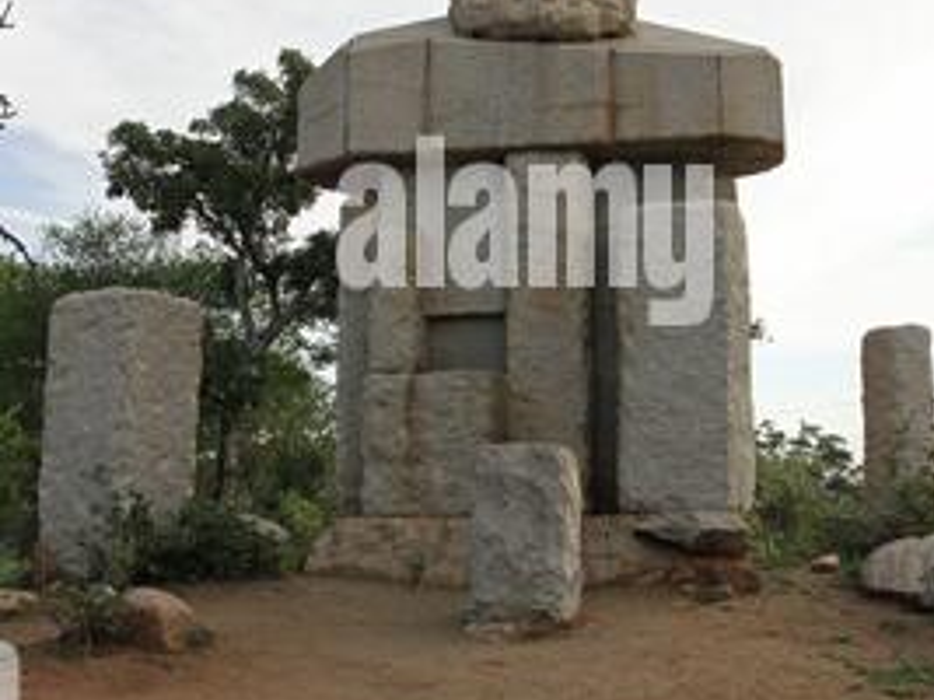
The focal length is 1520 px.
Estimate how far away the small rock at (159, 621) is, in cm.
651.0
